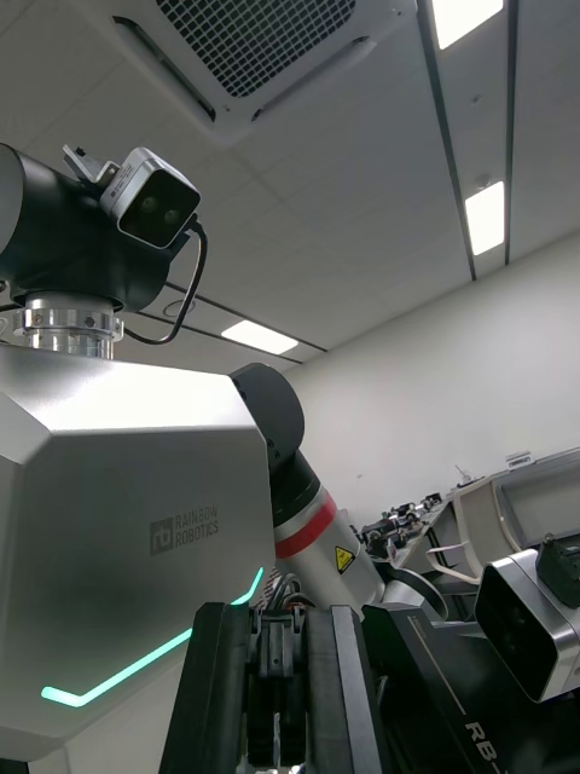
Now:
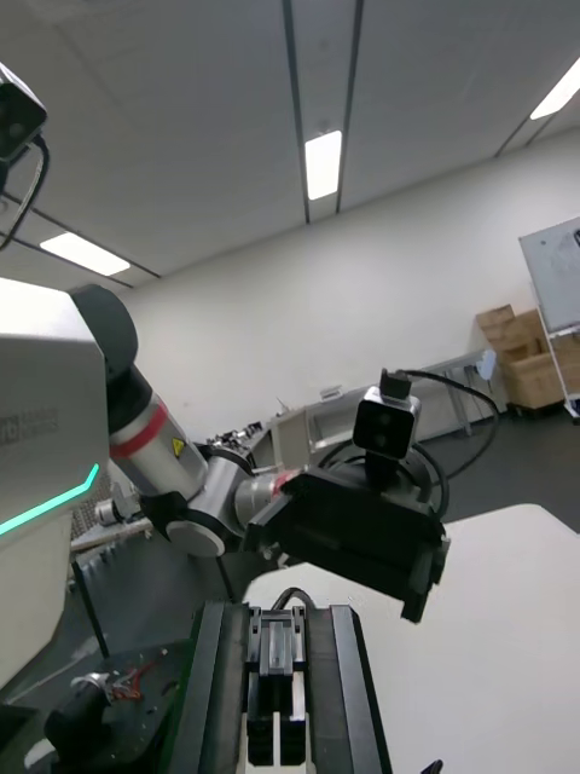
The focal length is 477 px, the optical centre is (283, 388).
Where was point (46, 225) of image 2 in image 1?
[225, 315]
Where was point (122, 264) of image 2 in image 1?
[291, 342]
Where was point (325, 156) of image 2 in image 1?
[488, 209]
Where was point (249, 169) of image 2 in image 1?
[408, 237]
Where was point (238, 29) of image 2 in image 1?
[387, 111]
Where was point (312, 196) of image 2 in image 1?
[476, 251]
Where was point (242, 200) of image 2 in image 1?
[402, 267]
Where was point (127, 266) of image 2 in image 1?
[295, 344]
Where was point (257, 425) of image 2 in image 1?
[436, 496]
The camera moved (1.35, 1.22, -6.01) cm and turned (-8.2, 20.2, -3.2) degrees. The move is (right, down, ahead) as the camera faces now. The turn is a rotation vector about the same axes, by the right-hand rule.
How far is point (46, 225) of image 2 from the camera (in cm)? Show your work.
Same point in image 1: (225, 315)
Lens distortion: small
With the camera's turn undone = (225, 315) rotated by (8.2, -20.2, 3.2) degrees = (40, 221)
Parallax in x = 40 - 46 = -6 px, too small to triangulate
Depth by eye ≈ 363.3 cm
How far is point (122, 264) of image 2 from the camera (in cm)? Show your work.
Same point in image 1: (291, 342)
Lens distortion: small
With the camera's turn undone = (291, 342) rotated by (8.2, -20.2, 3.2) degrees = (119, 262)
Parallax in x = 119 - 122 = -3 px, too small to triangulate
Depth by eye ≈ 485.9 cm
